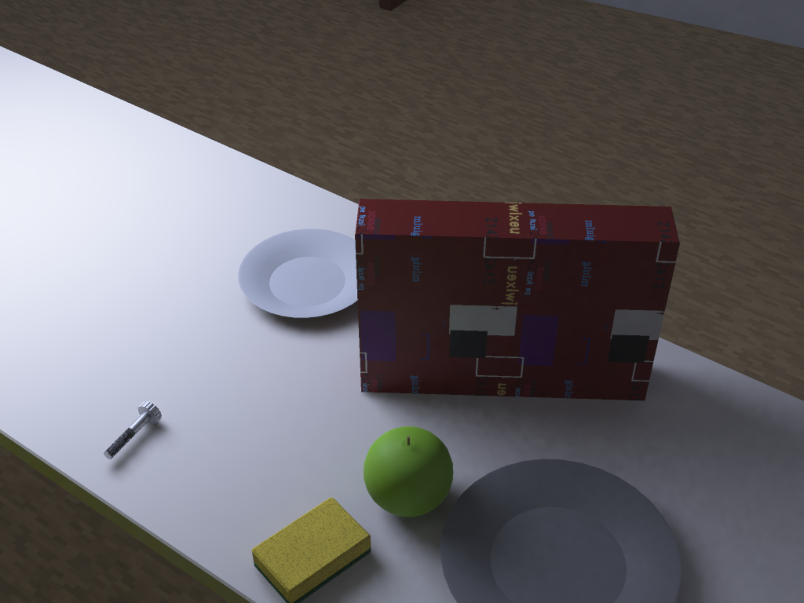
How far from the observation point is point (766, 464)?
40.63 inches

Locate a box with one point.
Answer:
(511, 297)

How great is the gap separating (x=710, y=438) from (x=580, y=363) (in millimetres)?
148

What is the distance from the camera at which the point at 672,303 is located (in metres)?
2.367

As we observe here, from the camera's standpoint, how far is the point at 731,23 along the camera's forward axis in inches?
128.07

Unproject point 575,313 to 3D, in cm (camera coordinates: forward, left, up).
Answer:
(101.5, -16.4, -1.2)

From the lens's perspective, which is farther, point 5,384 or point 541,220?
point 5,384

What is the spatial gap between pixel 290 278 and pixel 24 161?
1.438 feet

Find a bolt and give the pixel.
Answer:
(145,417)

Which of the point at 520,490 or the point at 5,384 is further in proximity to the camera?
the point at 5,384

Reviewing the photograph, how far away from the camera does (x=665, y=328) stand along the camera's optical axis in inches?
90.86

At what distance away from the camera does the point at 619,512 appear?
978 mm

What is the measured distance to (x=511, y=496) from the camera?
3.253 feet

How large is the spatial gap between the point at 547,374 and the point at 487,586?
0.238 metres

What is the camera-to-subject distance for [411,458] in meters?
0.944

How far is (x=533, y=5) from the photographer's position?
3.403 metres

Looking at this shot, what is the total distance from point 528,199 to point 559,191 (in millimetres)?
85

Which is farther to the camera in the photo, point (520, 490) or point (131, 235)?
point (131, 235)

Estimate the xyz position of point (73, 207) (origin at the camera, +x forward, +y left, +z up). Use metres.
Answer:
(1.334, 0.408, 0.117)
